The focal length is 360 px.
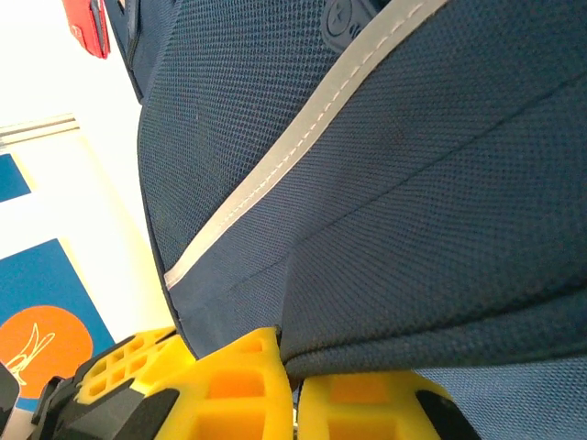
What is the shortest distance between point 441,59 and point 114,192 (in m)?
0.838

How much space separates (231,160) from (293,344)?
0.288 ft

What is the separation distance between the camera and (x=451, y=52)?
3.30 inches

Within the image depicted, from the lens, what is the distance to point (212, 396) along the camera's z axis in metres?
0.064

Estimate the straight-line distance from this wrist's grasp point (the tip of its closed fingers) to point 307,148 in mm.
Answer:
63

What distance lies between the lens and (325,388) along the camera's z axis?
0.063 meters

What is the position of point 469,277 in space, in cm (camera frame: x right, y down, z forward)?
(3.3, 1.1, 6.5)

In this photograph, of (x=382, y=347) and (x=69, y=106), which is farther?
(x=69, y=106)

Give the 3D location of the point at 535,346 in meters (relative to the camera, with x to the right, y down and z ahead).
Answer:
(0.037, 0.019, 0.053)

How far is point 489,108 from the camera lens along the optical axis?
0.077 meters

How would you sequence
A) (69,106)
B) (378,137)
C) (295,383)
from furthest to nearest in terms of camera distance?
(69,106)
(378,137)
(295,383)

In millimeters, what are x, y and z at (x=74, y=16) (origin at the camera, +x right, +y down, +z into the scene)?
(-285, -267, 470)

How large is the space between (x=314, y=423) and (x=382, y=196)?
6.0cm

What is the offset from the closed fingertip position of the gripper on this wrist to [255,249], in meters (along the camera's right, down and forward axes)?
(-0.016, -0.022, 0.049)

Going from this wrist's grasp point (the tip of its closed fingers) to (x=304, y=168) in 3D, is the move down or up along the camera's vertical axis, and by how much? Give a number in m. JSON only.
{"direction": "up", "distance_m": 0.051}

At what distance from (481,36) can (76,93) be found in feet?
2.532

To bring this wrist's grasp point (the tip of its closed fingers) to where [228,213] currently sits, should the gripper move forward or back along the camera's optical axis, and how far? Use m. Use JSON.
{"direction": "forward", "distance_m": 0.058}

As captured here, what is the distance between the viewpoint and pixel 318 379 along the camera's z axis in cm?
6.7

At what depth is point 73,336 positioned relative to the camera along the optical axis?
67.7cm

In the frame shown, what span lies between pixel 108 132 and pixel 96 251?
0.874 feet

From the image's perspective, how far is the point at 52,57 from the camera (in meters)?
0.633

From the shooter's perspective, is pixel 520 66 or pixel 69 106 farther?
pixel 69 106

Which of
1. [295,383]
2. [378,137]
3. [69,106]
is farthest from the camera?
[69,106]

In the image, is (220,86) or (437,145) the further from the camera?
(220,86)

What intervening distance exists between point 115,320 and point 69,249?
17.2cm

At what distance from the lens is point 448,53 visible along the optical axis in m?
0.084

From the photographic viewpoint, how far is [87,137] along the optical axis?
74.2 cm
